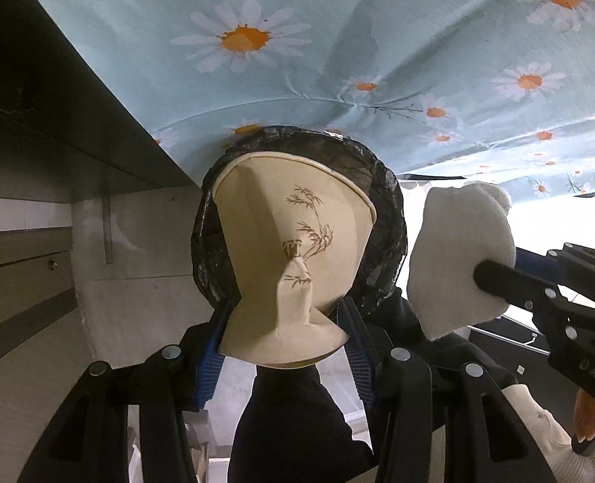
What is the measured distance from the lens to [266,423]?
0.258m

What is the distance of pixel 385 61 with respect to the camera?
12.4 cm

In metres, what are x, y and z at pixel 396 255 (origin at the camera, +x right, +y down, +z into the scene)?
(0.124, 0.018, 0.309)

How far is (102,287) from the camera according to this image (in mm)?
664

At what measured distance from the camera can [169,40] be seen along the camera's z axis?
0.080 meters

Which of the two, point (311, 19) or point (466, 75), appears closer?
point (311, 19)

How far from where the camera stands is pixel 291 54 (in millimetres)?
117

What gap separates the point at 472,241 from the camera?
12.1 centimetres

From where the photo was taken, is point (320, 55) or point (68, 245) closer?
point (320, 55)

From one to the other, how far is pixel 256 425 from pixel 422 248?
11.07 inches

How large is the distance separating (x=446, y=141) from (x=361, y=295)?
0.218 meters

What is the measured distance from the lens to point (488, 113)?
163mm

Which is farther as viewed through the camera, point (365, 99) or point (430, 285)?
point (365, 99)

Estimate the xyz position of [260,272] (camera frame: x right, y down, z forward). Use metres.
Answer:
(-0.013, 0.011, 0.087)

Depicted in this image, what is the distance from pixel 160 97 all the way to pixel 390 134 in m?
0.234

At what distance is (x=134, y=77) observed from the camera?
95mm

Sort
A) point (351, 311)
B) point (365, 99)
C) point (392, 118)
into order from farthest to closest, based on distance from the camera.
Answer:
point (392, 118) → point (365, 99) → point (351, 311)

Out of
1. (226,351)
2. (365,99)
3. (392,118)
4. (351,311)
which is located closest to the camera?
(226,351)

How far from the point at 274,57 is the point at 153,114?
0.091 m

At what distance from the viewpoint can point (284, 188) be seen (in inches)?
3.58

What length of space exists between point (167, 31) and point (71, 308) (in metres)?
0.914

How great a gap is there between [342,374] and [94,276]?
95.7 centimetres

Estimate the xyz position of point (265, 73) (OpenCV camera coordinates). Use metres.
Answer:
(-0.019, -0.104, 0.136)
